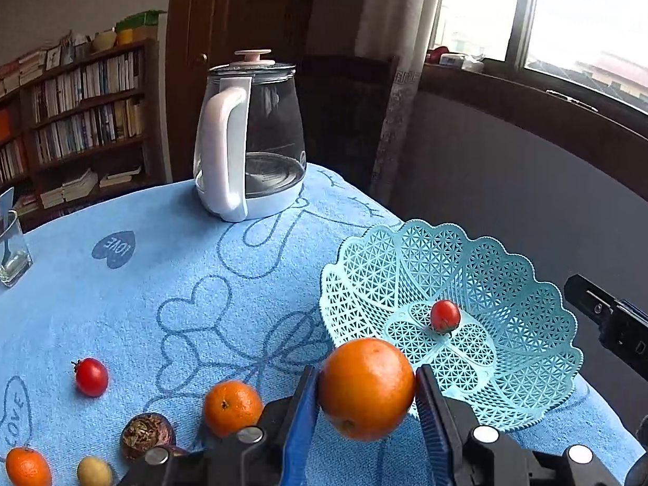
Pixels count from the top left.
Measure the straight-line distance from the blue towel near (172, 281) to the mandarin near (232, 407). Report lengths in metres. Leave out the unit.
0.165

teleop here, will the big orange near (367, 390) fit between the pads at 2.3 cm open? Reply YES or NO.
NO

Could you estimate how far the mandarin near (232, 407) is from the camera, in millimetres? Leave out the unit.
170

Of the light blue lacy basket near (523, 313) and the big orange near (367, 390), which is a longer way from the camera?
light blue lacy basket

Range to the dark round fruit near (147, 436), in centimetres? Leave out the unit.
14.9

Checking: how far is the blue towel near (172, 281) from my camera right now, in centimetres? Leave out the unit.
26.9

